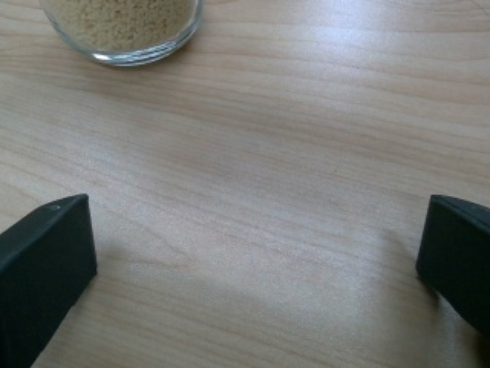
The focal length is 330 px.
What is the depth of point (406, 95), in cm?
12.4
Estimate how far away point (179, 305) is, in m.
0.09
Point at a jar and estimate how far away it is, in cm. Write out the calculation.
Position in the image: (126, 32)
Edge pixels: (58, 32), (193, 32)
Size in the image = 193 - 58 = 135 px
True size ≈ 4.7 cm
Distance from the camera = focal length · true size / size in the image = 330 · 4.7 / 135 = 11.5 cm
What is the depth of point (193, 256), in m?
0.10
